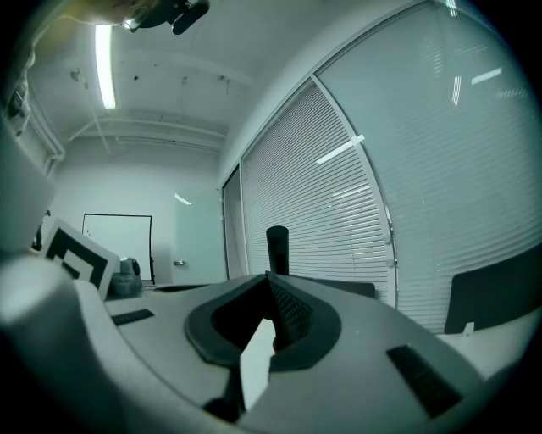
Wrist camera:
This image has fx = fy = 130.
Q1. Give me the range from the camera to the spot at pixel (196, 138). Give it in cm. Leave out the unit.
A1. 207.7

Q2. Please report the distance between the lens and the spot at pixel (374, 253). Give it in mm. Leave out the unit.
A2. 442

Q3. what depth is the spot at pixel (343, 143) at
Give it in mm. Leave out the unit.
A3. 562

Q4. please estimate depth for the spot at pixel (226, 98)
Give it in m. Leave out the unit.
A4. 1.634

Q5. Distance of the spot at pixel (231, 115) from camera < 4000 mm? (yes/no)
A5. Yes

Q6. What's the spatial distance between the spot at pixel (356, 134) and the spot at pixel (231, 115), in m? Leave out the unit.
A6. 2.364

